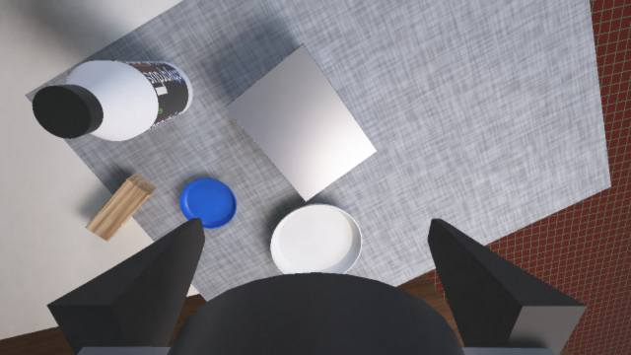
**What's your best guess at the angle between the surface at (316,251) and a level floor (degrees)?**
0

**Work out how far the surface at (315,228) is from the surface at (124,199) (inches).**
8.8

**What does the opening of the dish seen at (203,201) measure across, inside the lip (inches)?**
2.5

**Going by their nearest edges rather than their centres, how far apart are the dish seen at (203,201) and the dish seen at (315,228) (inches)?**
2.1

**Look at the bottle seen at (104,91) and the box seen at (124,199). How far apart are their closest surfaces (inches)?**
2.9

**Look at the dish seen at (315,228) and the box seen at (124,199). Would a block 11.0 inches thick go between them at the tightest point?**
No.

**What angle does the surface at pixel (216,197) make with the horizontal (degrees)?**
0

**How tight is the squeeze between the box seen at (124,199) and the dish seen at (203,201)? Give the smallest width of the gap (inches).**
1.2

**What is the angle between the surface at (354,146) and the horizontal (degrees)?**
0

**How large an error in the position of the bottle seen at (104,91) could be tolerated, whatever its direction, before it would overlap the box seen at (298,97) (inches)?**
1.7

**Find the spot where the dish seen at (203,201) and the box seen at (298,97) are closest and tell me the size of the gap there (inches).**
2.7

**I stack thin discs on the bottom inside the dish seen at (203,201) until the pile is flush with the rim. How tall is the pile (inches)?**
0.3

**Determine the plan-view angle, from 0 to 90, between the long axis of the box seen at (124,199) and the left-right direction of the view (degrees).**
45

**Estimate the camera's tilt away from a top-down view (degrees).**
22

